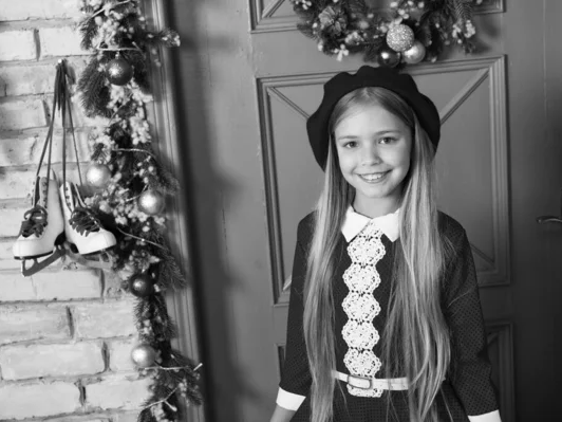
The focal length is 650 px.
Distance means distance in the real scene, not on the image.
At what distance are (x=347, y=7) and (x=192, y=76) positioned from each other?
48 cm

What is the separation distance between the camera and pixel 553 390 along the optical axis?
2105mm

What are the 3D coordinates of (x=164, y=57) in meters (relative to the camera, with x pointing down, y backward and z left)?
(-0.42, -1.77, 0.32)

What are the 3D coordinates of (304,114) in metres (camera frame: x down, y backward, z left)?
(-0.28, -1.92, -0.07)

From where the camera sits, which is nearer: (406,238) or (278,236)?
(406,238)

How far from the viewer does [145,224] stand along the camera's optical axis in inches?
70.4

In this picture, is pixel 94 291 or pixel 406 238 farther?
pixel 94 291

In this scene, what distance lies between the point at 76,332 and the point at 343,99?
1018 millimetres

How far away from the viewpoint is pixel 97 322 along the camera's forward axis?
185 centimetres

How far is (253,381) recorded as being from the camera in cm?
205

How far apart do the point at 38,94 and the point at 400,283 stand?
42.1 inches

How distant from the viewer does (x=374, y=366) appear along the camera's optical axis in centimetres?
147

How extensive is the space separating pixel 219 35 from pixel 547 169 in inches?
41.9

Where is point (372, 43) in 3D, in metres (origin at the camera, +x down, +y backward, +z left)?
(-0.47, -1.83, -0.26)

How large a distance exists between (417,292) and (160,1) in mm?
1006

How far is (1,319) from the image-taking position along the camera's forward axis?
6.03ft

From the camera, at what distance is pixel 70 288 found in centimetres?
184

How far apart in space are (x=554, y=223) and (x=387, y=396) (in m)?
0.91

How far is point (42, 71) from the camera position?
68.1 inches

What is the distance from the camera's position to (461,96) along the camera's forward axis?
75.4 inches

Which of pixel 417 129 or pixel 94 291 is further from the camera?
pixel 94 291
